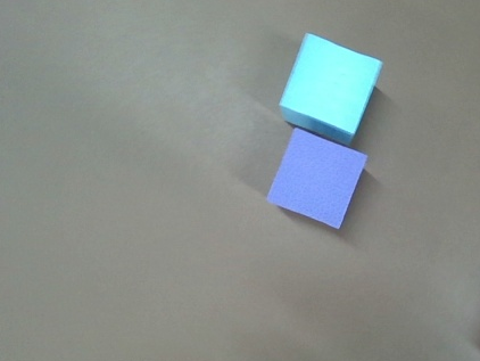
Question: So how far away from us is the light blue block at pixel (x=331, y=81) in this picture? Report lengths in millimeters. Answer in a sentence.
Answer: Along the camera's viewing axis, the light blue block at pixel (x=331, y=81) is 335 millimeters out.

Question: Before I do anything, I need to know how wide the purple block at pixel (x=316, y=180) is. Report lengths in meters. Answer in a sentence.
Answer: From the image, the width of the purple block at pixel (x=316, y=180) is estimated at 0.059 meters.

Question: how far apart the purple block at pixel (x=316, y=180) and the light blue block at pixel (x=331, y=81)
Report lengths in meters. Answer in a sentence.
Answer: The real-world distance between the purple block at pixel (x=316, y=180) and the light blue block at pixel (x=331, y=81) is approximately 0.076 meters.

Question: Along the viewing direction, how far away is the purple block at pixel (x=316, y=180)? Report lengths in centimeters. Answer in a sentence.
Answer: In camera coordinates, the purple block at pixel (x=316, y=180) has a depth of 33.9 centimeters.

